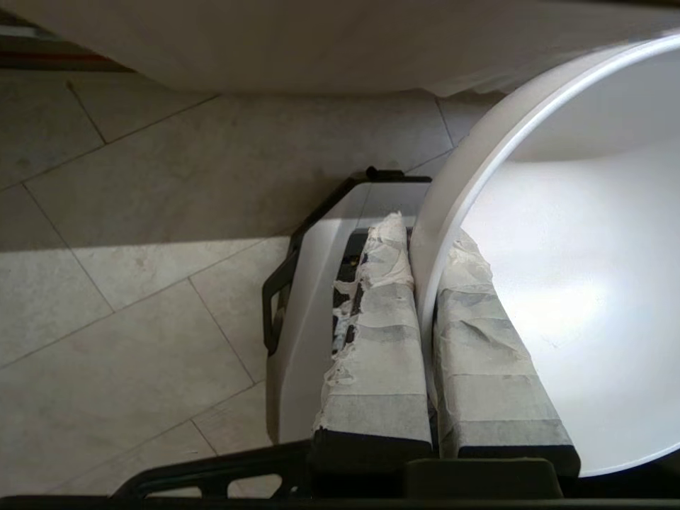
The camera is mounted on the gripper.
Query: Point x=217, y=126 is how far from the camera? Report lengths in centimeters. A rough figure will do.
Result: About 104 cm.
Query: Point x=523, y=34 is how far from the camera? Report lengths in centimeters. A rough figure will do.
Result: About 32 cm.
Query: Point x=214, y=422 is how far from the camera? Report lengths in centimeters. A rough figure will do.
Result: About 121 cm.
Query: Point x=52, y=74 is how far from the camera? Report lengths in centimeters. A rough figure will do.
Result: About 87 cm.
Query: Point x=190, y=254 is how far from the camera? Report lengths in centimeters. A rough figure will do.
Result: About 110 cm.
